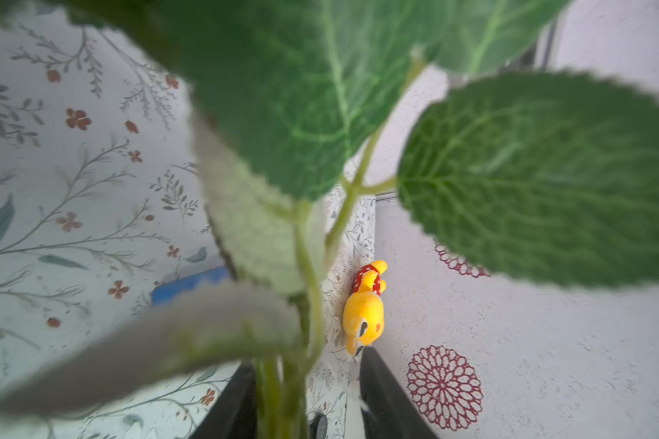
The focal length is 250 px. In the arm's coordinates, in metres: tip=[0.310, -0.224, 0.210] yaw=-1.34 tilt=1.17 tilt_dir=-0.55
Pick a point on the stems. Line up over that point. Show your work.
Stems: at (284, 399)
Where the gripper would land: (103, 322)
Gap right in the image ≈ -0.033 m (as if seen from straight overhead; perspective puts the point's pixel right of the landing spot)
Gap up in the image ≈ 0.000 m
Image right, in the arm's axes = (cos(yaw), sin(yaw)) = (cos(-1.34), sin(-1.34)) = (0.229, -0.973)
Image up, in the arm's axes = (-sin(yaw), cos(yaw)) = (0.973, 0.229)
Move = gap right · image right + gap up · image up = -0.033 · (0.229, -0.973) + 0.000 · (0.973, 0.229) = (-0.008, 0.032) m
New position = tip + move = (0.310, -0.224) + (-0.008, 0.032) = (0.302, -0.192) m
Length of the move = √((-0.008)² + 0.032²) = 0.033 m
Lined up before moving (within 0.02 m)? 0.033 ≥ 0.02, so no
